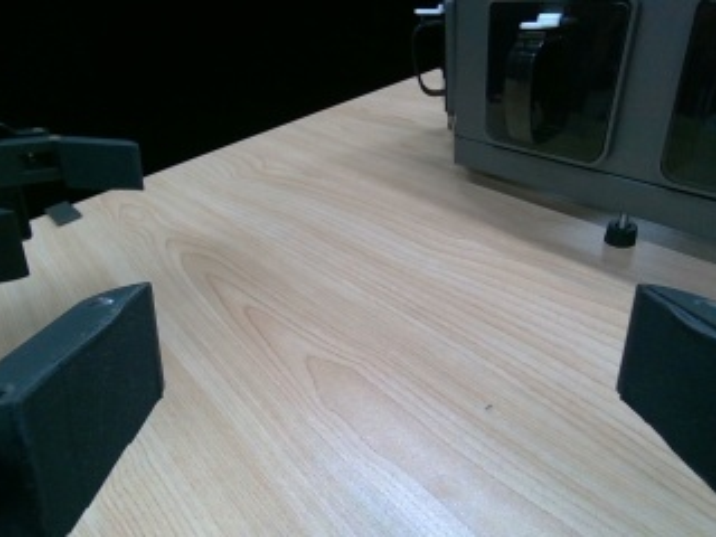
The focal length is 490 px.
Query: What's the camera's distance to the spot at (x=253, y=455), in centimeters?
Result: Close to 18.4 centimeters.
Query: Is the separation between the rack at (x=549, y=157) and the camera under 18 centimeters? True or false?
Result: false
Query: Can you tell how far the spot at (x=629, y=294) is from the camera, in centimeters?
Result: The spot at (x=629, y=294) sits about 23.3 centimeters away.
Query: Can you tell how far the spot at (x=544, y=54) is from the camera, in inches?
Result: Close to 9.2 inches.
